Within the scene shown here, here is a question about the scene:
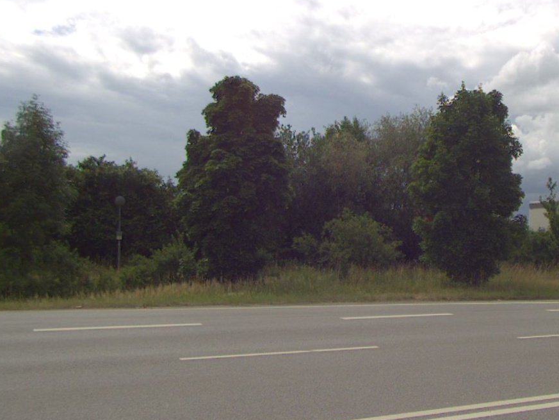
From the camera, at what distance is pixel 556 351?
28.3ft

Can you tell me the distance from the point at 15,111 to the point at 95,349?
2059cm

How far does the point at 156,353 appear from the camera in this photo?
8271 mm

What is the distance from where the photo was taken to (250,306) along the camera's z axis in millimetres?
14505

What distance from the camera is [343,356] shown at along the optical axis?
813cm

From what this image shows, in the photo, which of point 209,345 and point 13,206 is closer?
point 209,345

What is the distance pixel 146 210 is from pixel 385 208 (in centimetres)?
1324

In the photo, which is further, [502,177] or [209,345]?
[502,177]

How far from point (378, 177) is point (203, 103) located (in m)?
14.6

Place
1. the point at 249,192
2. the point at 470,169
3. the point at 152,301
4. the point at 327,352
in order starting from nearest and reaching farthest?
the point at 327,352, the point at 152,301, the point at 249,192, the point at 470,169

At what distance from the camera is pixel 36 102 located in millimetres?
27010

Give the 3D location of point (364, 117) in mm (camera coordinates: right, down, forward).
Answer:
(5994, -6155, 43958)

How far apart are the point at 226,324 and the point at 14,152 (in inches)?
702

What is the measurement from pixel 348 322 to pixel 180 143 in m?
15.3

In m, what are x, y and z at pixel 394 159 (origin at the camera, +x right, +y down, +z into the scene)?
(6.87, -2.84, 37.12)

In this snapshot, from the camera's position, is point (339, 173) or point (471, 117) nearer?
point (471, 117)

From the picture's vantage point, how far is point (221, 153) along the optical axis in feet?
78.9

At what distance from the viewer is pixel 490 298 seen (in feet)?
57.7

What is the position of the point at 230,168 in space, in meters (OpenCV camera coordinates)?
(-1.77, -1.46, 23.90)

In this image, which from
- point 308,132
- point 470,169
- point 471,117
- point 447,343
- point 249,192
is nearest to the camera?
point 447,343

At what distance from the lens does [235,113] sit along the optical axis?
2484 cm

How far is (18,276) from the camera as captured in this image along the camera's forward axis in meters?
22.7

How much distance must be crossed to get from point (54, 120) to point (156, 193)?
757 centimetres
